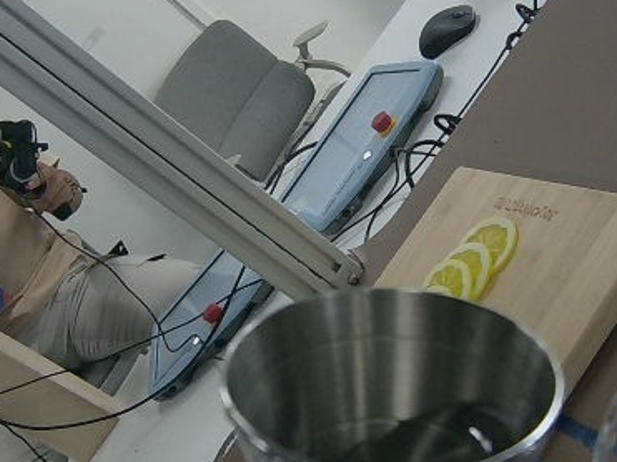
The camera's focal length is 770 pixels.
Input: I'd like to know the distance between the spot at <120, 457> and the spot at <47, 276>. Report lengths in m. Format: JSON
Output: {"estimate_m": 0.61}
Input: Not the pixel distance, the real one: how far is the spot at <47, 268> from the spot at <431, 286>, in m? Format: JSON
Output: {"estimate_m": 1.31}
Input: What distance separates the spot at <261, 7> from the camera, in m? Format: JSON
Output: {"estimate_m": 2.67}
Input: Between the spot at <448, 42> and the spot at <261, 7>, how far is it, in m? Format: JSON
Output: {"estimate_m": 1.63}
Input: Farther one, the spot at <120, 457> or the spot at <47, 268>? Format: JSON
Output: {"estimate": "spot at <47, 268>"}
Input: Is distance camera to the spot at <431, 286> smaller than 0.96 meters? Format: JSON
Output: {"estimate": true}
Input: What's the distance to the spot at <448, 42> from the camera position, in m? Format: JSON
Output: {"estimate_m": 1.16}
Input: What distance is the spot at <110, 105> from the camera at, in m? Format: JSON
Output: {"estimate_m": 0.61}
